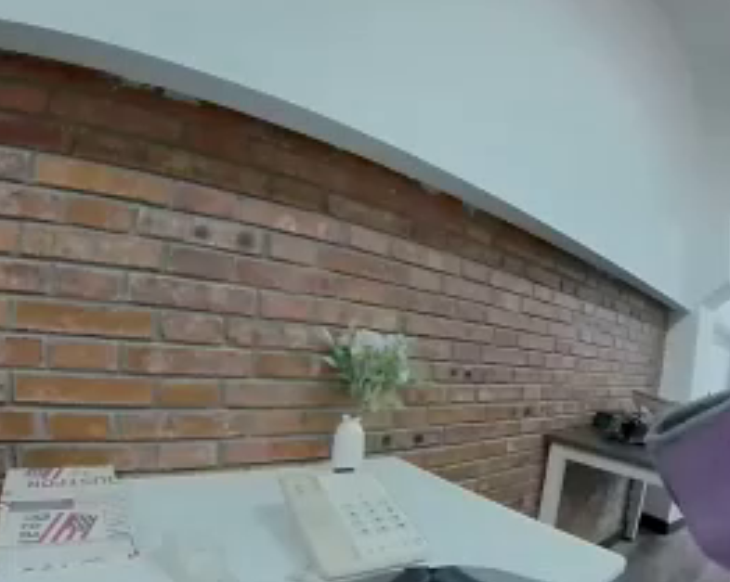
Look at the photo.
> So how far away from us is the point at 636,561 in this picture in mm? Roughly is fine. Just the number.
1717
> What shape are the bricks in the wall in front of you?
The bricks are rectangular.
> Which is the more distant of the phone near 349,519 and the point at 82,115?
point at 82,115
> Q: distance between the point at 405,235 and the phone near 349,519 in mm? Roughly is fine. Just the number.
706
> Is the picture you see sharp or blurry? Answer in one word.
Blurry
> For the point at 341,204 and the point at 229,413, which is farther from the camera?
point at 341,204
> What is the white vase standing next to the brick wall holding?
Pale flowers with green leaves
